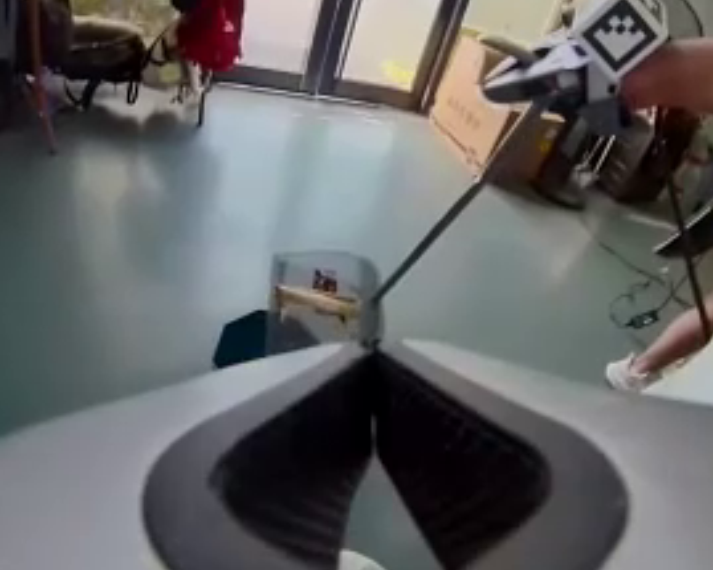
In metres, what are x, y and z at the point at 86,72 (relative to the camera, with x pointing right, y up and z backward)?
(-1.367, 0.957, -1.552)

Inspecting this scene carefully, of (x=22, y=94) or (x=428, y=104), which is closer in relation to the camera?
(x=22, y=94)

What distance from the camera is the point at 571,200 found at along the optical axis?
7.833ft

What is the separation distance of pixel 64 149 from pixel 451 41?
2414mm

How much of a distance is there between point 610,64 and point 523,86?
0.309ft

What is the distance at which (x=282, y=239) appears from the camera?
4.895 feet

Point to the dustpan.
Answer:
(327, 285)

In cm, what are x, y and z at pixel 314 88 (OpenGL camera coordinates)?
(-29.1, 128.6, -241.2)

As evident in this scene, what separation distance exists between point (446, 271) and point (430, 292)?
156 millimetres

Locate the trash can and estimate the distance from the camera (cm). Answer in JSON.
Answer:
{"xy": [245, 335], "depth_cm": 92.4}

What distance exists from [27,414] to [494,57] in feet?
8.741

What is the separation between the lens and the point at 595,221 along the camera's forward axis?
91.03 inches

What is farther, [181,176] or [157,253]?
[181,176]

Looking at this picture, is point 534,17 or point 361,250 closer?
point 361,250

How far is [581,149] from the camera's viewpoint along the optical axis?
2.513 meters

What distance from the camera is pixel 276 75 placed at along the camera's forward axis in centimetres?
227.8

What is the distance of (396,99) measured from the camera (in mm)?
2621

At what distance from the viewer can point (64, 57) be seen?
1.499 m

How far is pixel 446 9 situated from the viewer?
2.152m
